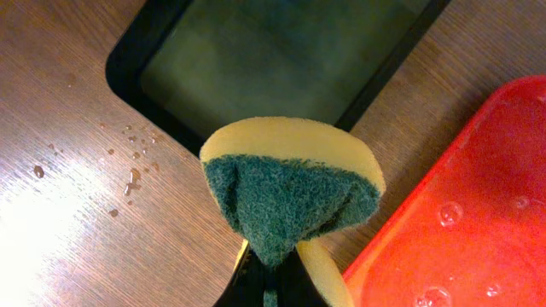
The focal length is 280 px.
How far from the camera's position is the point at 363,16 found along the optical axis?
0.243 meters

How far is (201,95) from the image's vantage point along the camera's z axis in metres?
0.254

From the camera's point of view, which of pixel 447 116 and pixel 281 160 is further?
pixel 447 116

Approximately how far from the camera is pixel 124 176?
26.5cm

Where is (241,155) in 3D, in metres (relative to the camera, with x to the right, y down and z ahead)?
(-0.008, 0.000, 0.072)

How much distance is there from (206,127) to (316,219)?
0.654 feet

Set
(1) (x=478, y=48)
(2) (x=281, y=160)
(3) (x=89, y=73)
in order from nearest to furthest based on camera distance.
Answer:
1. (2) (x=281, y=160)
2. (1) (x=478, y=48)
3. (3) (x=89, y=73)

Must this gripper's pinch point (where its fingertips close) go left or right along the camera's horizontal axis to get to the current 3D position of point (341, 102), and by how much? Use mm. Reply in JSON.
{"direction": "right", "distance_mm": 61}

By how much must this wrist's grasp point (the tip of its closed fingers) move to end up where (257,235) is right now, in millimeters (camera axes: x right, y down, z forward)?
(-4, -12, -20)

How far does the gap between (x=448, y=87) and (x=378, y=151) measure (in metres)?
0.083

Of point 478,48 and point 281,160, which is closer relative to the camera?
point 281,160

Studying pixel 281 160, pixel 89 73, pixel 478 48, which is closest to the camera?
pixel 281 160

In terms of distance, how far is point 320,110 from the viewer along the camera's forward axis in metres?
0.248

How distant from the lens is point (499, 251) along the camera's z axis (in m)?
0.243

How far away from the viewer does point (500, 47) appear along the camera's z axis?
239 mm

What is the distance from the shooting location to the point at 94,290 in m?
0.271

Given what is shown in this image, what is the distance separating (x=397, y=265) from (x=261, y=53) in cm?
22.8

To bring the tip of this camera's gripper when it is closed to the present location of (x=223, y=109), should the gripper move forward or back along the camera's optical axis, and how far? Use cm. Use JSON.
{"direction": "forward", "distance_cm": 15.9}

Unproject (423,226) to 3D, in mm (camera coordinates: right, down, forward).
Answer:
(134, 65, 247)

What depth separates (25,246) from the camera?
0.274 meters

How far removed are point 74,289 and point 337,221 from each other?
0.311 metres

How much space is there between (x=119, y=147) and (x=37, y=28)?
140mm

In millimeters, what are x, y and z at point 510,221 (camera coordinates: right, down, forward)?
(209, 59, 242)

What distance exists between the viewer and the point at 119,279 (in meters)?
0.269

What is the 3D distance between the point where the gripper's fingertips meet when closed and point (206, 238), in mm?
184

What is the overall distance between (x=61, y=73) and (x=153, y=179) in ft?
0.447
